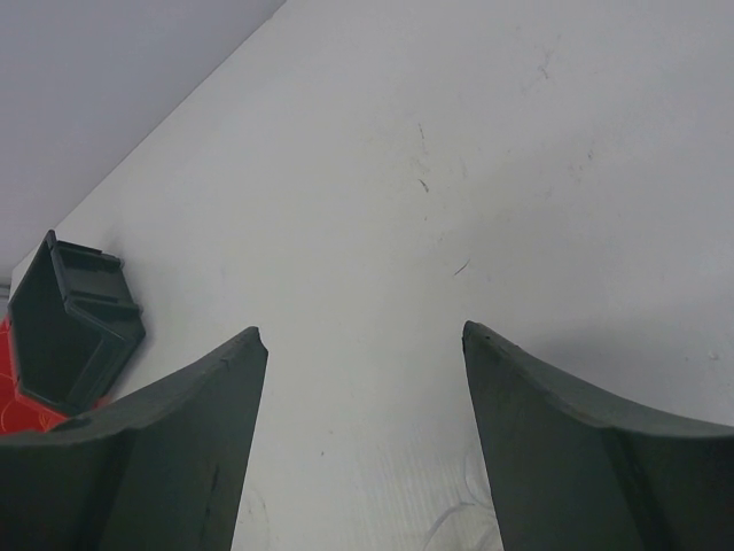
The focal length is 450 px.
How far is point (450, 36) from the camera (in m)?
0.33
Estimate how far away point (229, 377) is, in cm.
11.1
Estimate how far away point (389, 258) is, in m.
0.32
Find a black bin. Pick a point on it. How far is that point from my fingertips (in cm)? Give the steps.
Where the fingertips would meet: at (364, 334), depth ≈ 14.9 cm
Black bin: at (93, 307), depth ≈ 46.1 cm
Forward = object depth − fingertip depth = 46.1 − 14.9 = 31.2 cm
Right of the fingertips ≈ -28.4 cm
Down from the fingertips ≈ 0.9 cm
Distance = √(forward² + right² + down²) = √(31.2² + (-28.4)² + 0.9²) = 42.2 cm
